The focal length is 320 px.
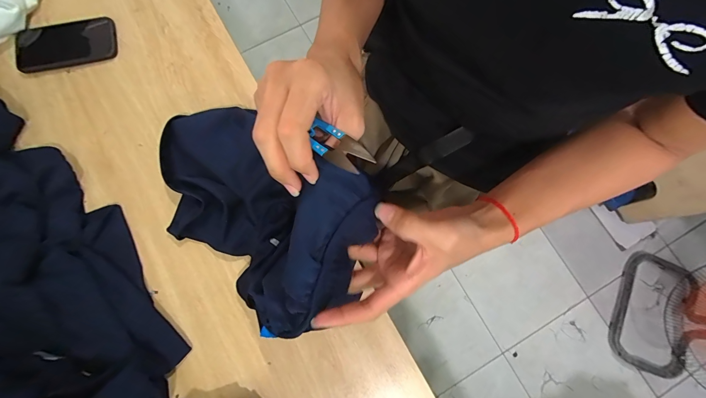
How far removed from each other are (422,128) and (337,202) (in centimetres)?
19.7

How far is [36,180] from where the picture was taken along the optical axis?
0.447 m

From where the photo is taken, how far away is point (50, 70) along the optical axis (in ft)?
1.695

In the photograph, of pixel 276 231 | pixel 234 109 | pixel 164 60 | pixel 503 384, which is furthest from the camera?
pixel 503 384

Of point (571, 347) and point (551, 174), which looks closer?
point (551, 174)

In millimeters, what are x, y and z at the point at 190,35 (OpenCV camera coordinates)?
(-274, -275, 535)

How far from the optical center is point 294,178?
0.259m

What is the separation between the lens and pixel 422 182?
483mm

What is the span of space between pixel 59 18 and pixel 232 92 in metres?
0.328

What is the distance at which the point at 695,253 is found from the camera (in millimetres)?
1388

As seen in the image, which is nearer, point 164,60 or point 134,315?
point 134,315

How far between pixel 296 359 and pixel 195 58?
49.7 cm

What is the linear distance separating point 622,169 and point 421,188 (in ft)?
0.743

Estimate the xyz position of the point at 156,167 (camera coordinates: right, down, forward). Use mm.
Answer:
(-306, -49, 493)

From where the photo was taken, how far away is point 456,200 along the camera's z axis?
44.0 cm

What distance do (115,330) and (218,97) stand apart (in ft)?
1.174

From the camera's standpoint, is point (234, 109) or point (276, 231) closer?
point (276, 231)

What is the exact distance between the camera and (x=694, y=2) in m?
0.153

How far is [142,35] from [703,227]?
2.172m

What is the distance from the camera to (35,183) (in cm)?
44.5

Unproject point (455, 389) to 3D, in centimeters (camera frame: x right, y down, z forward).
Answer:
(38.0, 70.3, 117.5)

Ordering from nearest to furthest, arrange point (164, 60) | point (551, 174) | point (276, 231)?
point (551, 174) < point (276, 231) < point (164, 60)

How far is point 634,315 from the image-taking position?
1.290 metres
